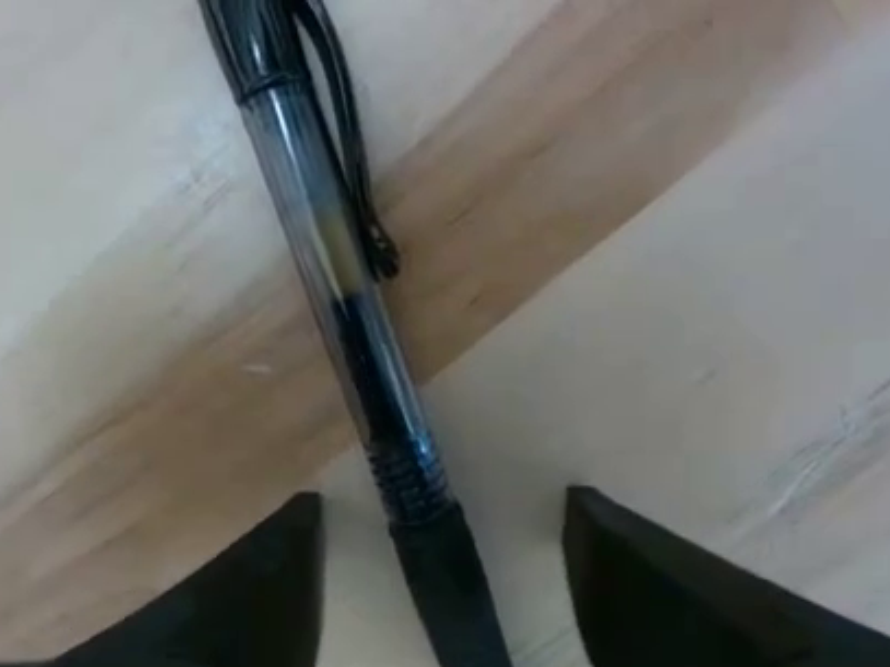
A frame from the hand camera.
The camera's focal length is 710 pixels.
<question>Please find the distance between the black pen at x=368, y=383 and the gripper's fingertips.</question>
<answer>It measures 33 mm.</answer>
